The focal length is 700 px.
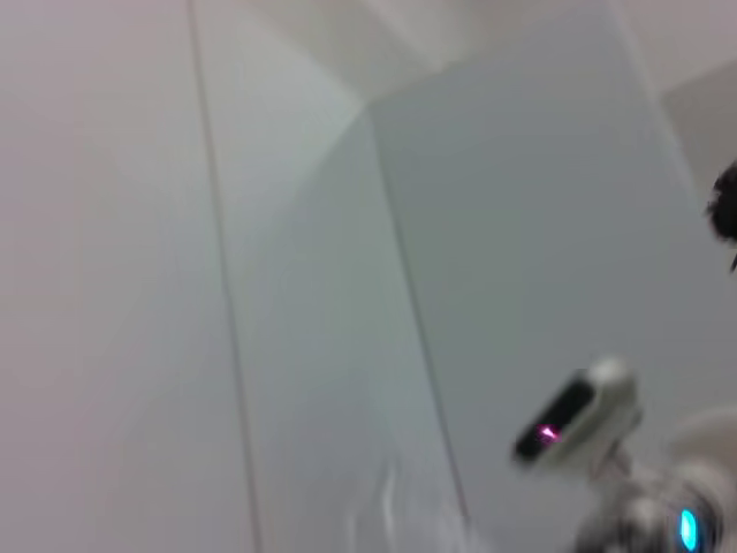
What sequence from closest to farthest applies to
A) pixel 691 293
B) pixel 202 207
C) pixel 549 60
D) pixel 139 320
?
pixel 139 320
pixel 202 207
pixel 691 293
pixel 549 60

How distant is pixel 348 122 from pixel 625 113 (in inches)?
14.29

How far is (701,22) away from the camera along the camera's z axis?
1.265 m

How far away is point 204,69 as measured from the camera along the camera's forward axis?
2.368ft

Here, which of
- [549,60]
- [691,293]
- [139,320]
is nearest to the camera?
[139,320]

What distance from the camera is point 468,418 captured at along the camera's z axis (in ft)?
2.928

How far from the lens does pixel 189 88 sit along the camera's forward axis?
2.262 feet

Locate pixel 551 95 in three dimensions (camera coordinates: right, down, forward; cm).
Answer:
(25.1, -24.4, 93.1)

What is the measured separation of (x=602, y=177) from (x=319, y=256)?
0.365m

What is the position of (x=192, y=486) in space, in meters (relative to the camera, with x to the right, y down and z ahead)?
(-0.124, 0.153, 0.521)

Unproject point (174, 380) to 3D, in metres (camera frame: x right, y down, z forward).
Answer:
(-0.143, 0.078, 0.542)

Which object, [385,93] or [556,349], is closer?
[556,349]

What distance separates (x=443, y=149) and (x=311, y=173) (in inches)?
9.66

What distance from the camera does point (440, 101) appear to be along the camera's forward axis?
1.027 metres

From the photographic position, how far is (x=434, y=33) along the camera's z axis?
1.389 m

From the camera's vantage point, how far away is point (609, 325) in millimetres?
826

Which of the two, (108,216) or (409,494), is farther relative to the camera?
(409,494)

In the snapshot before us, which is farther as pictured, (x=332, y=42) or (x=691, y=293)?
(x=332, y=42)

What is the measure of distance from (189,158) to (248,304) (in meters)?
0.145

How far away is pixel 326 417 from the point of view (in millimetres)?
707

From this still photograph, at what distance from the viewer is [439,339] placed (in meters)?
0.935

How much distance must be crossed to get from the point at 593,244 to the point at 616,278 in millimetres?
51

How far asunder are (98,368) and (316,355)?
0.276m
